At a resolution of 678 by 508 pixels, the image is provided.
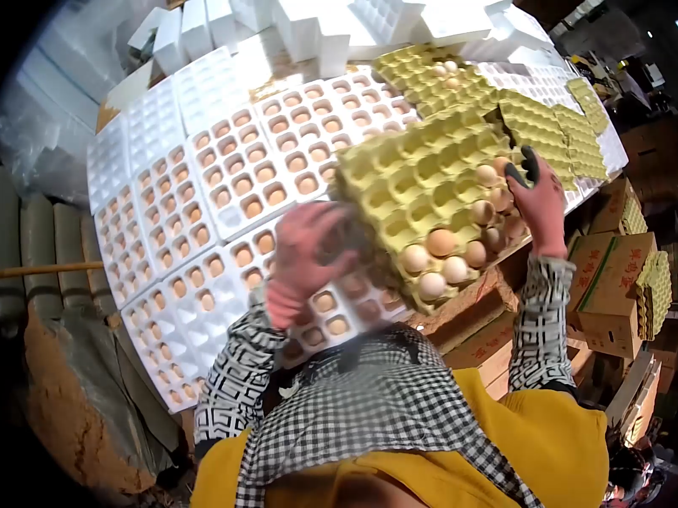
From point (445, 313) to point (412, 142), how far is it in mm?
1228

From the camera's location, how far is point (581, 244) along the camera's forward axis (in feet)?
3.583

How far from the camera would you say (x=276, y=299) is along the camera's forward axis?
0.293 meters

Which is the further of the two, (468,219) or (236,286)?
(236,286)

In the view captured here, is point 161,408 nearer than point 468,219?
No

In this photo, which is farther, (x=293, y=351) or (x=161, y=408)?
(x=161, y=408)

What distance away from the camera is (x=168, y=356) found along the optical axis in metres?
0.490

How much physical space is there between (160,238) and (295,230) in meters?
0.422

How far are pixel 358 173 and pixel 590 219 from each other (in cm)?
198.3

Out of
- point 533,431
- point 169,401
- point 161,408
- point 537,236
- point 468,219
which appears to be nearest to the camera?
point 533,431

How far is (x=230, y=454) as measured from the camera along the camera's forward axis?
0.193 metres

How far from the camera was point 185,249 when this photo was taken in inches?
20.34

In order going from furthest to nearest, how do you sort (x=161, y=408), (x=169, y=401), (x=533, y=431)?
1. (x=161, y=408)
2. (x=169, y=401)
3. (x=533, y=431)

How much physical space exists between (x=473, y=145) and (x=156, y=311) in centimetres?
75.3

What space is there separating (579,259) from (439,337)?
3.237 ft

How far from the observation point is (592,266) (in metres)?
0.877

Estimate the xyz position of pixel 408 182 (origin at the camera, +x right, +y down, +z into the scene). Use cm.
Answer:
(10.7, -11.2, 38.2)

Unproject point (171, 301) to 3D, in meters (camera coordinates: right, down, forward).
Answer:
(-0.385, 0.104, 0.495)

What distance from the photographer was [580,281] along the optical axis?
914 mm

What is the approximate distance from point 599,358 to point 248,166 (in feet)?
9.603

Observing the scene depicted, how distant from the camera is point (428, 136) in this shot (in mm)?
382

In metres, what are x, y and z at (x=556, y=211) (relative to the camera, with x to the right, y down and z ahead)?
(0.272, -0.057, 0.239)

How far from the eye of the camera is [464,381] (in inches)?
9.22
